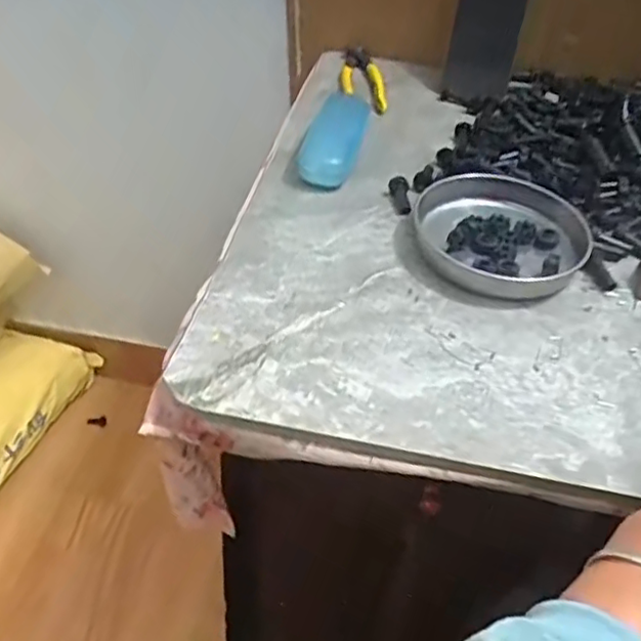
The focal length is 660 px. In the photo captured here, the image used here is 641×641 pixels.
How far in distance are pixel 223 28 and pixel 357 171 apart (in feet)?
1.942

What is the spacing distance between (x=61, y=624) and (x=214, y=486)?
2.485 feet

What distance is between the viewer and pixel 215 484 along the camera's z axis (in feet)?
1.728

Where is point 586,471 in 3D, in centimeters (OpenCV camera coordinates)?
(16.0, 9.1, 39.5)

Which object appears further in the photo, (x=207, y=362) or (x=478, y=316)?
(x=478, y=316)

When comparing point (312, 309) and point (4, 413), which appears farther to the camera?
point (4, 413)

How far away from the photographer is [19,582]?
1184 millimetres

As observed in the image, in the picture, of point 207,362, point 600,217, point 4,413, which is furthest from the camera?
point 4,413

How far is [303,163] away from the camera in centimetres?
61.6

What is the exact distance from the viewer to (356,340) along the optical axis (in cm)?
46.4

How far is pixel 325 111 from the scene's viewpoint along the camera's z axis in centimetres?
70.9

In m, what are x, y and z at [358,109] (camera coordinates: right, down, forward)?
(0.043, -0.235, 0.730)

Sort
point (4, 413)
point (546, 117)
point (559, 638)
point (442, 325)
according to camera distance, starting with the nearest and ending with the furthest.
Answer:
point (559, 638) → point (442, 325) → point (546, 117) → point (4, 413)

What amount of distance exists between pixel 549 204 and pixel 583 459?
274 mm

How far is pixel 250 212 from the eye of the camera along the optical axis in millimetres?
579

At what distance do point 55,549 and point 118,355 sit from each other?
0.414 metres

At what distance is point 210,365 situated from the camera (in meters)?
0.437

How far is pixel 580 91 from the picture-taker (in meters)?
0.771

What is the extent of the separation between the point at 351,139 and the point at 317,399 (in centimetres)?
32.1

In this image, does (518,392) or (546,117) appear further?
(546,117)

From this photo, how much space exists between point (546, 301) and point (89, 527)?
1.011 metres

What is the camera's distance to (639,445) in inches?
16.31

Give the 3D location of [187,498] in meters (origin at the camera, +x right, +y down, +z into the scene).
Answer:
(-0.111, 0.149, 0.550)
